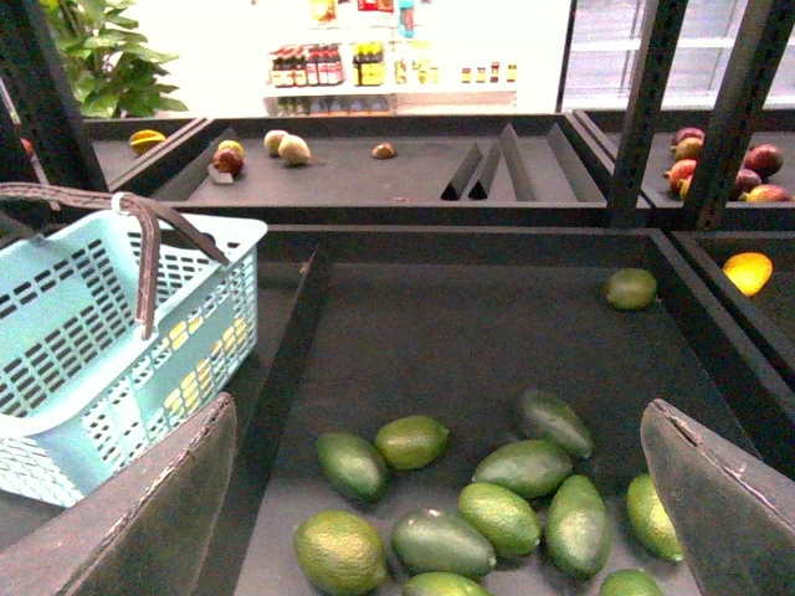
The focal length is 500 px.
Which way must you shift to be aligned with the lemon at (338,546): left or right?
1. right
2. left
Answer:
2
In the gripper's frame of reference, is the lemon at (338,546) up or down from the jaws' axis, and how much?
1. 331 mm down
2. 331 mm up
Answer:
1
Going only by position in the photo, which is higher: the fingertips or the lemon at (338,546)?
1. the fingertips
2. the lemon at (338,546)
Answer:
1
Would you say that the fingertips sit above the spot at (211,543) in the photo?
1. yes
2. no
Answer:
1
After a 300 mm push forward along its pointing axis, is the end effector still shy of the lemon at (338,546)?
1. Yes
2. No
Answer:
2
